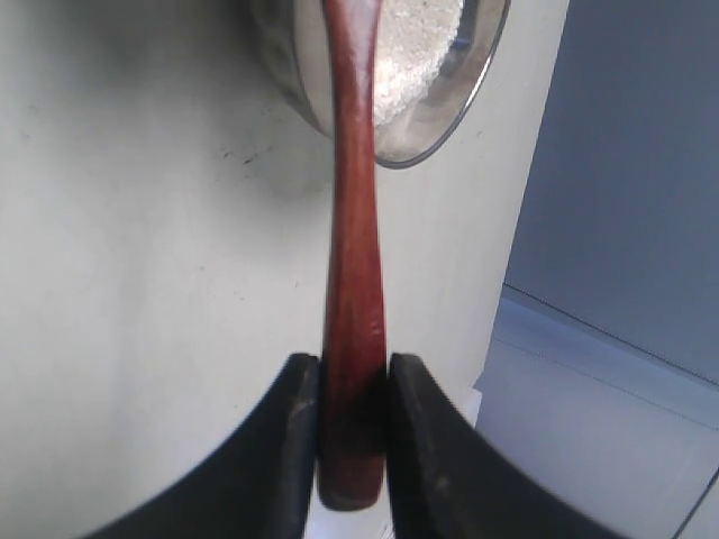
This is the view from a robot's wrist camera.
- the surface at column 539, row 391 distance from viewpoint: 113.1 cm
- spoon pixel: column 352, row 225
